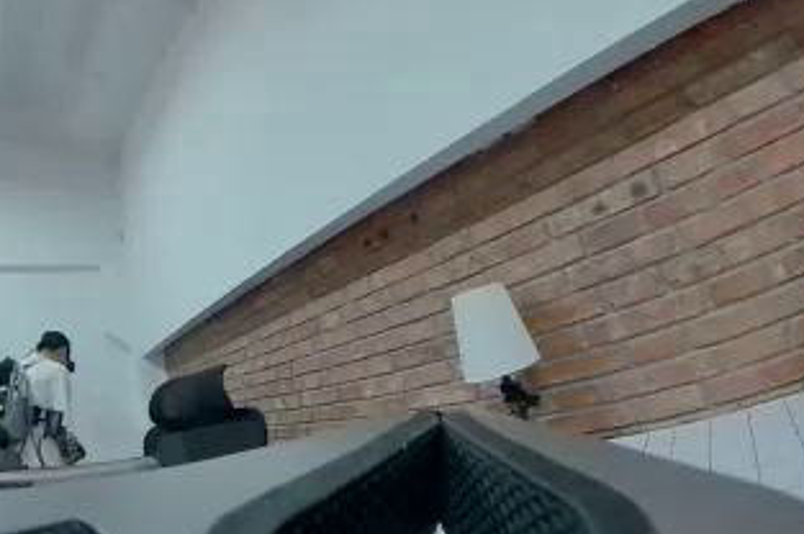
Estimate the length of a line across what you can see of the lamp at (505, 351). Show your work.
Physical span ≈ 15.1 cm
Edge pixels: (460, 359), (536, 346)
Span in pixels = √((536 - 460)² + (359 - 346)²) = 77 px
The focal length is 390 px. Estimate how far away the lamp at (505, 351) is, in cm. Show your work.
Distance = focal length · physical span / span in pixels = 390 · 15.1 / 77 = 76.5 cm
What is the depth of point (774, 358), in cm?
54.5
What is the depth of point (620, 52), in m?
0.641
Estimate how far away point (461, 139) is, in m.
0.807
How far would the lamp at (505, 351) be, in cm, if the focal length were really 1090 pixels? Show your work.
Distance = focal length · physical span / span in pixels = 1090 · 15.1 / 77 = 213.8 cm
